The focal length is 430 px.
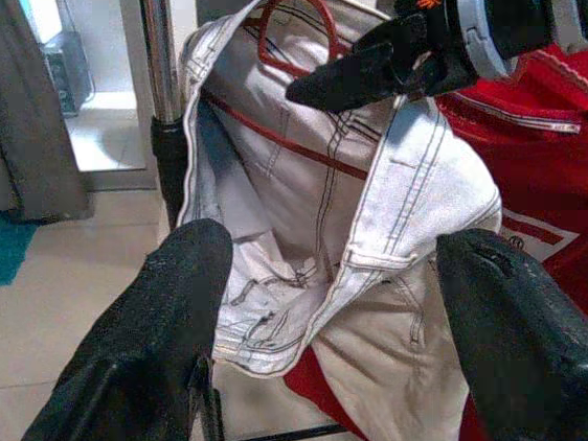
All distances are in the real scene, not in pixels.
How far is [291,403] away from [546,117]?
767mm

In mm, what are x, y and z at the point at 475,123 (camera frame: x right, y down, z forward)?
(171, -91, 397)

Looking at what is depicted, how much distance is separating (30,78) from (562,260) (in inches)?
45.80

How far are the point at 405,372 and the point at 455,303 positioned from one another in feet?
1.291

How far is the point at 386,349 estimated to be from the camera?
453mm

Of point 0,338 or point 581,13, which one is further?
point 0,338

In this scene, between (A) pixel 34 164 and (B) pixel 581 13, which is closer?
(B) pixel 581 13

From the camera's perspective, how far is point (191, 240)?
0.281 ft

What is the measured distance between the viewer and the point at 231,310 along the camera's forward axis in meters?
0.445

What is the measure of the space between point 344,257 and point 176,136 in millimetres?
163

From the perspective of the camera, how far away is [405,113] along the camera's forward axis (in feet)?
0.873

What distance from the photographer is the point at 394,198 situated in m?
0.278

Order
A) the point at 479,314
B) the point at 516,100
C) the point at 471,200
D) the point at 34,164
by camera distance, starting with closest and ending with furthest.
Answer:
the point at 479,314
the point at 471,200
the point at 516,100
the point at 34,164

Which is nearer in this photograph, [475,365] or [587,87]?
[475,365]

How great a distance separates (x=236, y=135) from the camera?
16.71 inches

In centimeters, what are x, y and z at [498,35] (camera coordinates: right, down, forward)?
(10.2, -9.2, 20.8)

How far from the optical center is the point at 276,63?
34.7 cm

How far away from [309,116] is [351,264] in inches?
5.40

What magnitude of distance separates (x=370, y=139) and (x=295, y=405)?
0.741 m

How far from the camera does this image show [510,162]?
1.268ft

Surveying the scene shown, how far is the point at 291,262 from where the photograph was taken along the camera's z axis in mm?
516

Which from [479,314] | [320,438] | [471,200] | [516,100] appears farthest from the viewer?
[320,438]

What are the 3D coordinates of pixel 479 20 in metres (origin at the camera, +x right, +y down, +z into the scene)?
(0.089, -0.096, 0.200)
